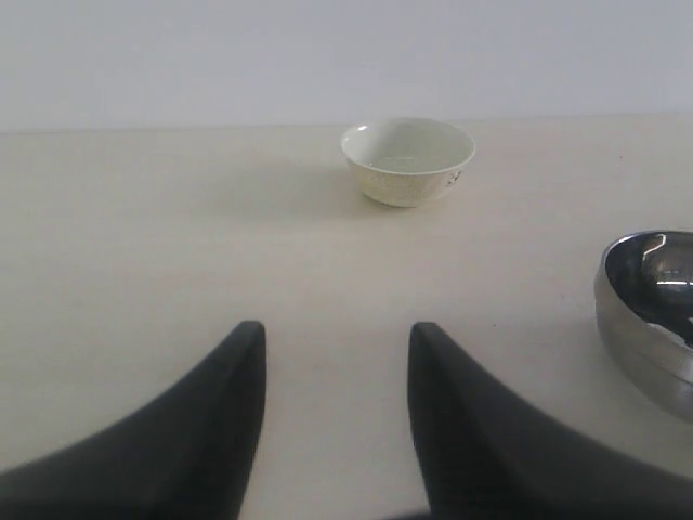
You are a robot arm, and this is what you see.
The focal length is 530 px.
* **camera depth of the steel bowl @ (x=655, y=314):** 34.7 centimeters
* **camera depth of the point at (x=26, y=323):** 38.6 centimeters
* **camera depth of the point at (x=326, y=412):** 31.9 centimeters
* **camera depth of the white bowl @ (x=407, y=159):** 56.5 centimeters
